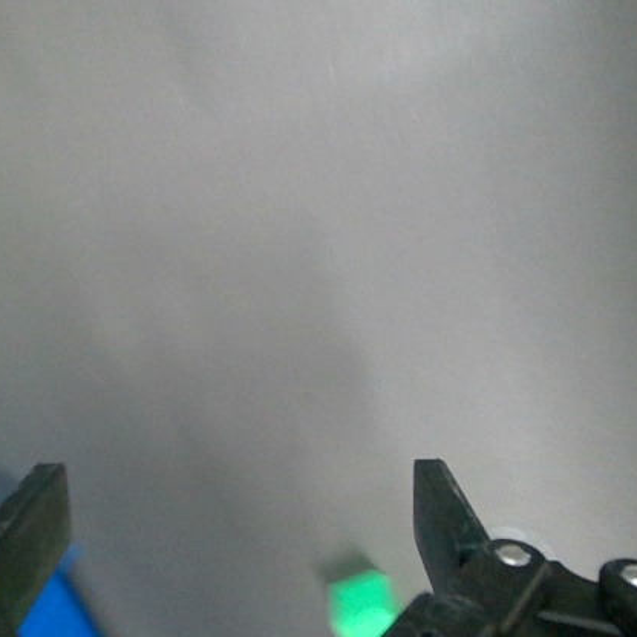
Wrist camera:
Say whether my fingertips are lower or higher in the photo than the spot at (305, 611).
The fingertips are higher in the photo.
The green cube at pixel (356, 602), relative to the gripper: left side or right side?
Easy: right.
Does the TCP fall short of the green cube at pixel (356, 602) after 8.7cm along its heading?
yes
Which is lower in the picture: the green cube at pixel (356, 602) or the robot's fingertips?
In the picture, the green cube at pixel (356, 602) appears lower than the robot's fingertips.
